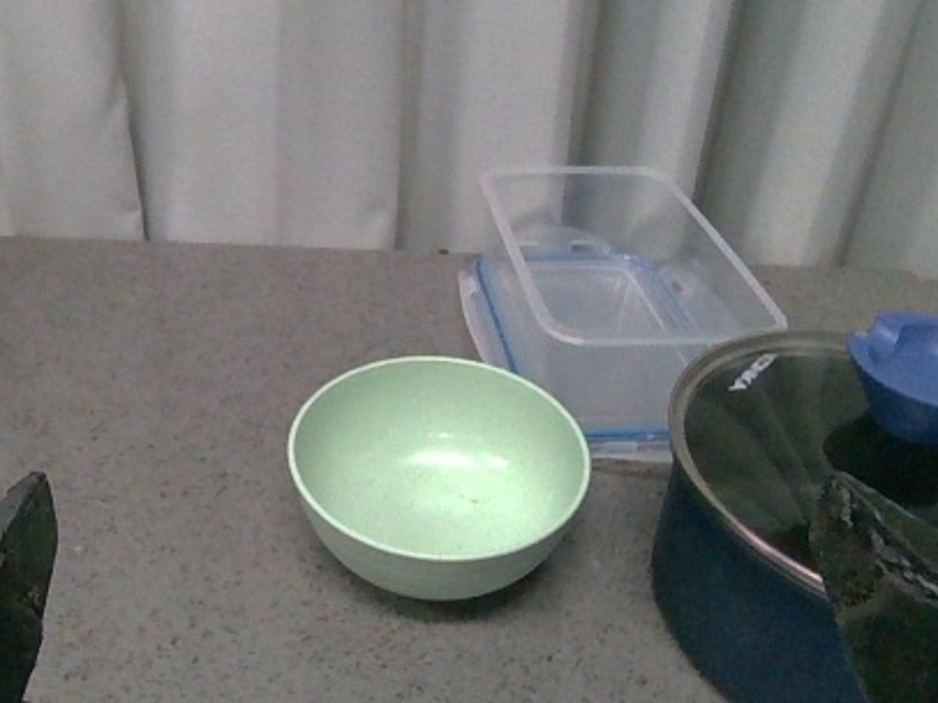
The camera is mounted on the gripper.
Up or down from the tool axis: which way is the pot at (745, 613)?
down

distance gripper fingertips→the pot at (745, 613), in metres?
0.298 meters

